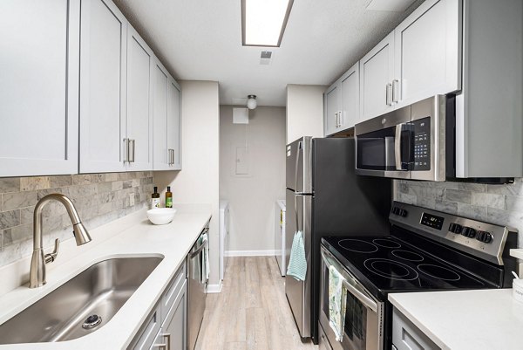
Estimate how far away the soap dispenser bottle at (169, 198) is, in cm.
268.0
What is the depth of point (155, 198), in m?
2.578
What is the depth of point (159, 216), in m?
2.230
